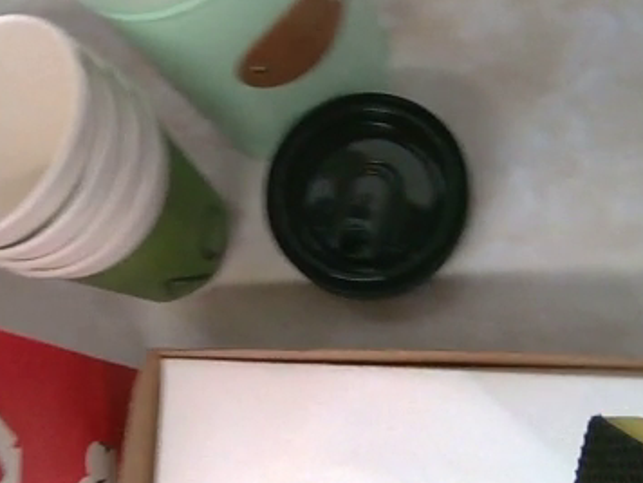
3D distance between the surface at (416, 373) and the takeout coffee located at (363, 194):
9 cm
closest to lens, the surface at (156, 58) or the takeout coffee located at (363, 194):
the surface at (156, 58)
the surface at (163, 22) rearward offset from the surface at (586, 449):
15 cm
distance the surface at (586, 449) to the surface at (428, 444):
18 cm
the surface at (156, 295) camera depth:
33 cm
est. distance the surface at (156, 58) to the surface at (156, 295):
11 cm
